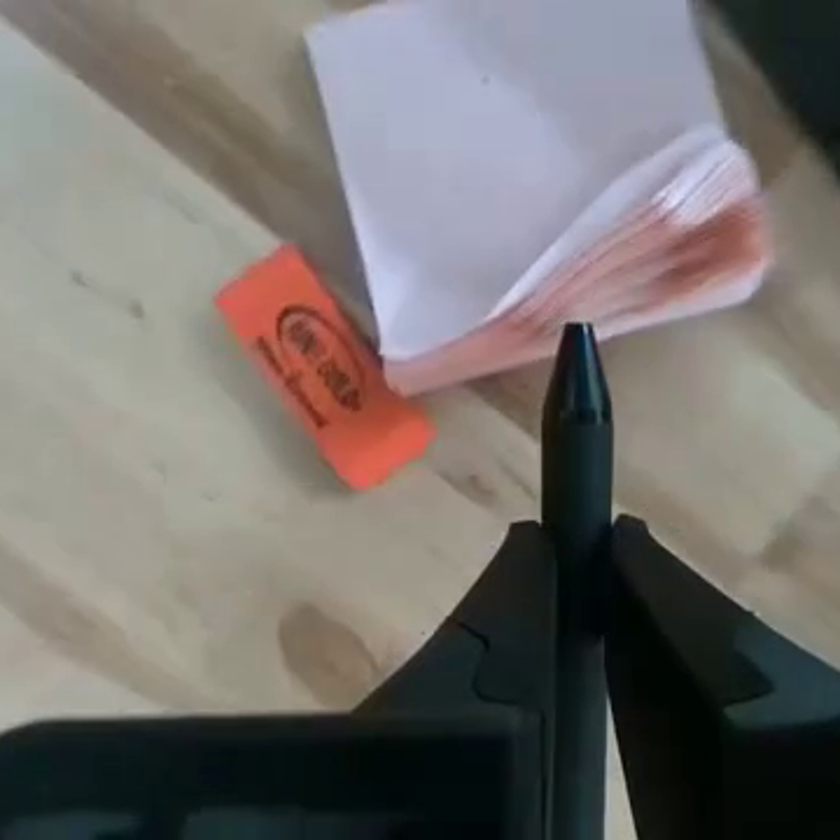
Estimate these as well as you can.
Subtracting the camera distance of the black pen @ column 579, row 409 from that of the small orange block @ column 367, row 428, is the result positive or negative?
Positive.
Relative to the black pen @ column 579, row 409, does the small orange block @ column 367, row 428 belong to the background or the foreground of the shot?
The background.
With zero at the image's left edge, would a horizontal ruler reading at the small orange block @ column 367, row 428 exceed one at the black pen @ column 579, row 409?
No.
